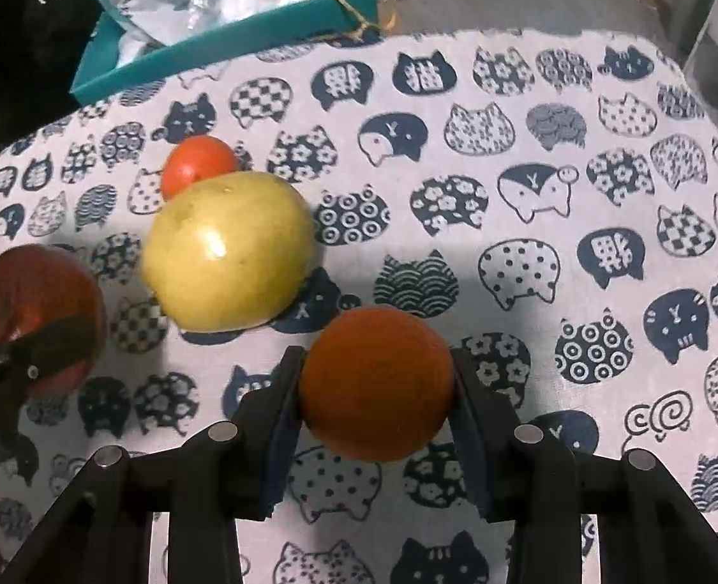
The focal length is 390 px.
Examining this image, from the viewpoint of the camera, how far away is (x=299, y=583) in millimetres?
136

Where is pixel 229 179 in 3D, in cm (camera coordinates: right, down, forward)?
(-5.4, -4.6, 15.3)

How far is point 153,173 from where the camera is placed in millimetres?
225

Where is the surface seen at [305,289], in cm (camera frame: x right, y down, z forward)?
(-2.7, -0.1, 19.4)

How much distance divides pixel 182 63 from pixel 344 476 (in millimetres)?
387

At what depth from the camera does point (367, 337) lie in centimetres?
9.8

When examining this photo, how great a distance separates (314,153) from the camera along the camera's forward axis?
0.709 feet

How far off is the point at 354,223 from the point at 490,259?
0.072 m

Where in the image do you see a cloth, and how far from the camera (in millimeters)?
(519, 154), 200 millimeters

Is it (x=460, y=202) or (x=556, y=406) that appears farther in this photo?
(x=460, y=202)

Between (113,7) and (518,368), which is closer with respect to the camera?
(518,368)

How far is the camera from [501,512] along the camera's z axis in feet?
0.206

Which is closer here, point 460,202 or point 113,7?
point 460,202

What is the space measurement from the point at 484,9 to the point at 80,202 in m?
1.049

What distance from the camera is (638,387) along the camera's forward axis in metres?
0.147

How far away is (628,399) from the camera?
0.147 meters

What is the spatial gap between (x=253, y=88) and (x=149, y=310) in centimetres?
15.1

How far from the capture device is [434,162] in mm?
206
